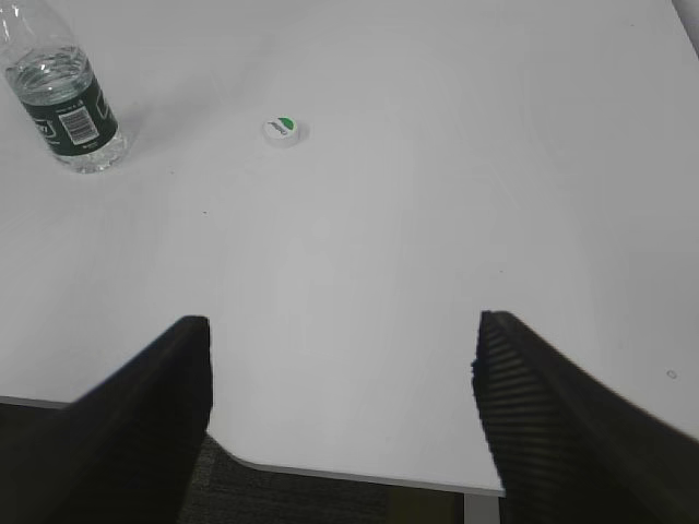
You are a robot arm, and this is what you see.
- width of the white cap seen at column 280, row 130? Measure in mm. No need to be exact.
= 32
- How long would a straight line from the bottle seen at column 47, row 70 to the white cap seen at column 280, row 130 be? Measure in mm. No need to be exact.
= 188
